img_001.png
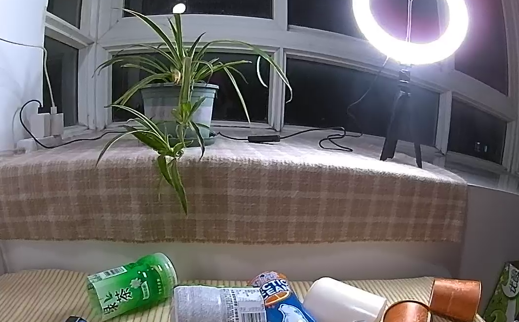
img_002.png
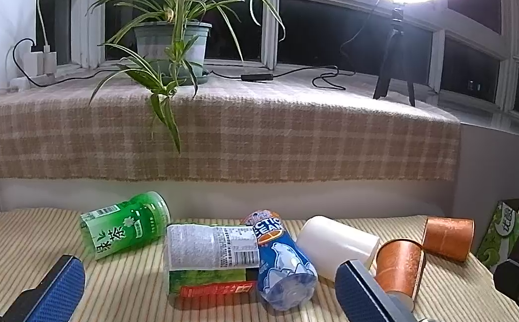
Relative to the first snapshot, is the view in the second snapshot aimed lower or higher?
lower

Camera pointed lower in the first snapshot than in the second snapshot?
no

